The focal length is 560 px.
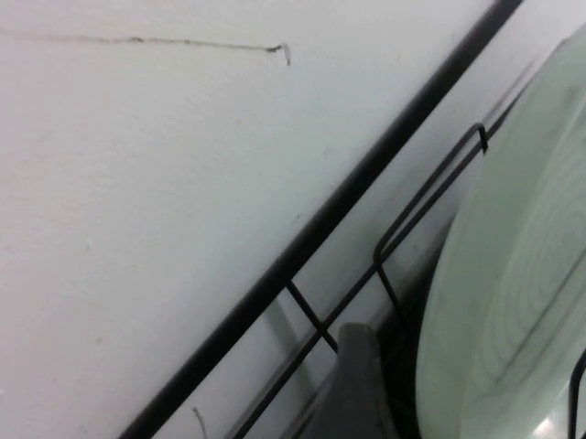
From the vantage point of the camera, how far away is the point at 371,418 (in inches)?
3.11

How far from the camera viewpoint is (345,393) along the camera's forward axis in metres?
0.086

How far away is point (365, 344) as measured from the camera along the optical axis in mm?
102

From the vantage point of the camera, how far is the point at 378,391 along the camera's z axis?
3.43 inches

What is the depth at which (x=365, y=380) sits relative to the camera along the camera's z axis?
89mm
